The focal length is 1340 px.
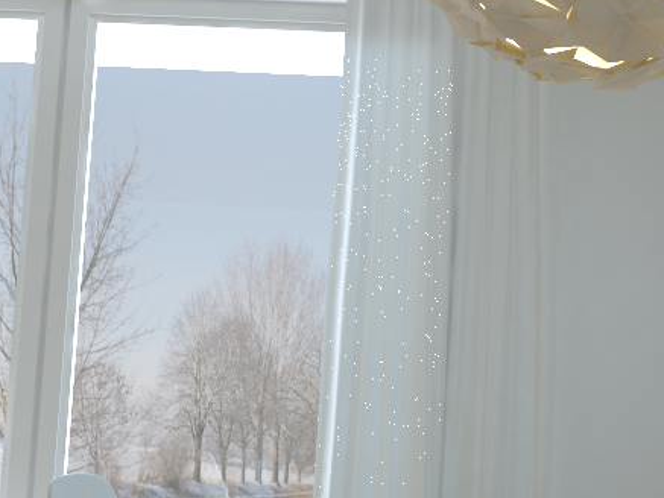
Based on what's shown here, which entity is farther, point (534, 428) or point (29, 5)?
point (29, 5)

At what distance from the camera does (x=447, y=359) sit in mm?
4337

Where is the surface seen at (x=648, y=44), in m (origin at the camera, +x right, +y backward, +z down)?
(0.47, -2.05, -0.30)

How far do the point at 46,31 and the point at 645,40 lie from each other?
2948 millimetres

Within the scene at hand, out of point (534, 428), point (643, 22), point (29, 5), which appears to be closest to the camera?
point (643, 22)

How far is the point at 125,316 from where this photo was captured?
448cm

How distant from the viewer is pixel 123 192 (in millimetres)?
4539

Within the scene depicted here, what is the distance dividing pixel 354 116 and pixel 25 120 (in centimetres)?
114

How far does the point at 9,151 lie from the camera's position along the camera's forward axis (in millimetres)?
4551

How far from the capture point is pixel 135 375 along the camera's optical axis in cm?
446

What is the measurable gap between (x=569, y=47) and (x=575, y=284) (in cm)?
238

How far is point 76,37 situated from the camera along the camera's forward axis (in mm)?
4575

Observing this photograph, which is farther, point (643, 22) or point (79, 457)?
point (79, 457)

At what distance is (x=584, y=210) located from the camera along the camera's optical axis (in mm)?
4459

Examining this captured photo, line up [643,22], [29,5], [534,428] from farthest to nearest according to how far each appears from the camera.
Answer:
[29,5], [534,428], [643,22]

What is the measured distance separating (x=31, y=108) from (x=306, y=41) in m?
0.97

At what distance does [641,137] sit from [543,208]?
0.43m

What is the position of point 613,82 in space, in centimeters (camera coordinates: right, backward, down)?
(44, -218, -26)

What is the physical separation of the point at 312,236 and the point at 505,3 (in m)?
2.51

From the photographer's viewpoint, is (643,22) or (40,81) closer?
(643,22)

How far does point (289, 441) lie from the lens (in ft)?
14.5

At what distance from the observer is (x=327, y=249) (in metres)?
4.52

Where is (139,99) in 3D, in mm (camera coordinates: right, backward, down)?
(-662, -4580, -513)
